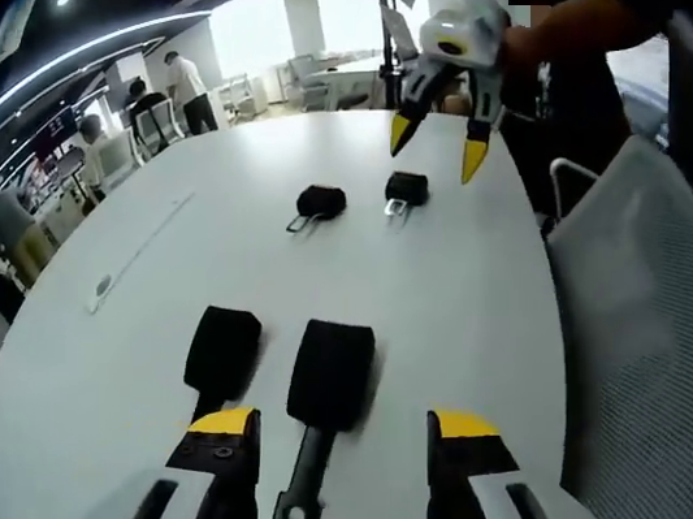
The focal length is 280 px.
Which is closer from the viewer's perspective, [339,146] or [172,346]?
[172,346]

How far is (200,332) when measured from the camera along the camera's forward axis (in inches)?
7.41

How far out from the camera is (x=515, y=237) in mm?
264

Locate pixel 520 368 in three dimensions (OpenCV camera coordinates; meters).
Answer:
(0.133, 0.080, 0.167)

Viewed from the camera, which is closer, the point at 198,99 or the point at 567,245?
the point at 567,245

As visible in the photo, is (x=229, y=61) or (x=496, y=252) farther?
(x=229, y=61)

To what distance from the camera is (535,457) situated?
0.118 meters

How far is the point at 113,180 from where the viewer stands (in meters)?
1.506

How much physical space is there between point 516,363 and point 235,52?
206.67 inches

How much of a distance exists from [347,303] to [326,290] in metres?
0.024

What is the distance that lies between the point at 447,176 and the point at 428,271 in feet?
0.616

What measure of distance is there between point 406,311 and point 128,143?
8.469 ft

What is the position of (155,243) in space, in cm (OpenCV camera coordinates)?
(-28.7, -2.8, 34.4)

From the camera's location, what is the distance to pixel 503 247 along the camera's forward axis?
256 mm

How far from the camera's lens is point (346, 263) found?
10.42 inches

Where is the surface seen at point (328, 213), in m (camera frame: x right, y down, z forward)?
(-0.021, -0.053, 0.319)

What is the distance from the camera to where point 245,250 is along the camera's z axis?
0.978 feet

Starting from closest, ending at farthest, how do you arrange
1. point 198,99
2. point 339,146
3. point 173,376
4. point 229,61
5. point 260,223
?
point 173,376
point 260,223
point 339,146
point 198,99
point 229,61

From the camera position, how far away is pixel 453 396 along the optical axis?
16.4 centimetres

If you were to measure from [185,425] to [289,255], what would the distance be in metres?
0.193

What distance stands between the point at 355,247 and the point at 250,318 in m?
0.126

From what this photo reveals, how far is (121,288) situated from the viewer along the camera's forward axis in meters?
0.286

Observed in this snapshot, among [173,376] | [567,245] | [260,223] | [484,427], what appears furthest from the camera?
[260,223]
